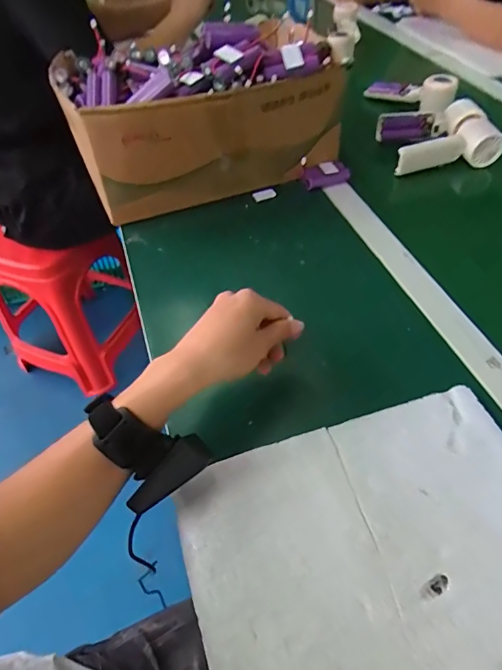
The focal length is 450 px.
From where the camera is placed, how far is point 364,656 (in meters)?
0.288

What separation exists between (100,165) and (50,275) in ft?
1.882

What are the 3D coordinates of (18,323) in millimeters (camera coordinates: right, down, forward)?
(-681, -34, 1315)

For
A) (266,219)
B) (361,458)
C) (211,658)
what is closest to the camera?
(211,658)

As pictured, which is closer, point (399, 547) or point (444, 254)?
point (399, 547)

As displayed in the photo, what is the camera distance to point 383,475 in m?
0.367

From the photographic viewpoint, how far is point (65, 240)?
1046 millimetres

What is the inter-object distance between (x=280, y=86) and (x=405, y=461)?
453 millimetres

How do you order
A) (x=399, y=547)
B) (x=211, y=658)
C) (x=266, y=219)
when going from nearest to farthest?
(x=211, y=658) → (x=399, y=547) → (x=266, y=219)

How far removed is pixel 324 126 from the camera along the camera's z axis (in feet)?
2.031

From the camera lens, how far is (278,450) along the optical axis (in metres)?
0.387

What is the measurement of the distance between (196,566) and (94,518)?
85 mm

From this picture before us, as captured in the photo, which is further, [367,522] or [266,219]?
[266,219]

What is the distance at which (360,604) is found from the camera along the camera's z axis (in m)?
0.309

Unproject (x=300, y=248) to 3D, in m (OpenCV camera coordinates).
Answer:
(0.065, -0.111, 0.582)

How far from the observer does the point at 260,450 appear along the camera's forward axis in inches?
15.30

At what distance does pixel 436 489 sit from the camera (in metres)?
0.358

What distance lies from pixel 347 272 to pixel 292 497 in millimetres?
290

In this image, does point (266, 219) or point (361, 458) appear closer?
point (361, 458)

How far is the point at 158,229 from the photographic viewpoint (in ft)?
2.014

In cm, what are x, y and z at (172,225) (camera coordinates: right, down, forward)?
(-10.8, -15.1, 61.8)

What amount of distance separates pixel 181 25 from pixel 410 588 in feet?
3.336

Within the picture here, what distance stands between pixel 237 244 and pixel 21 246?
677 millimetres
